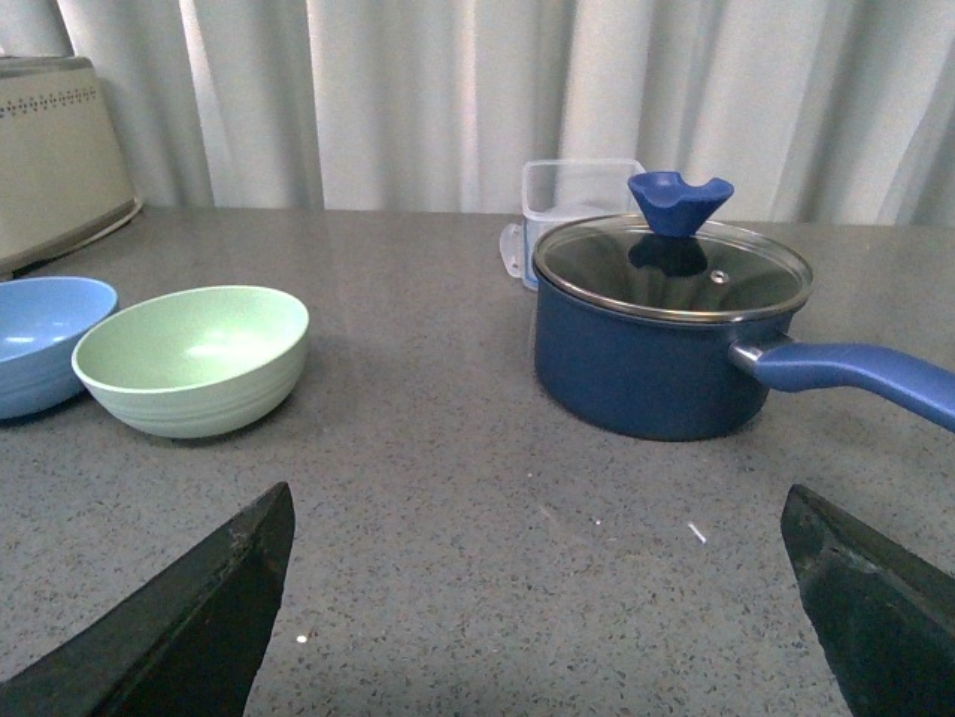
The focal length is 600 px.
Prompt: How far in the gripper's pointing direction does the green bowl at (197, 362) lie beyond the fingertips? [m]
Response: 0.289 metres

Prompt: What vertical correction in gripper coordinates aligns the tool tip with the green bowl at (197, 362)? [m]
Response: 0.139 metres down

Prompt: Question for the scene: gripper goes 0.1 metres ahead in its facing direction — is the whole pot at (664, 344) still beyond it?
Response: yes

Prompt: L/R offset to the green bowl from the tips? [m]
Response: 0.209 metres to the left

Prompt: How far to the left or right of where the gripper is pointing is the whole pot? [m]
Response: 0.093 metres to the right

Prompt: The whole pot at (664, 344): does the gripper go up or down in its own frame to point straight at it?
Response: down

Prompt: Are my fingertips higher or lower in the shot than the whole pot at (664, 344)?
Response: lower

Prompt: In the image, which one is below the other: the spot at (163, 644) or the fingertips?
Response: the spot at (163, 644)

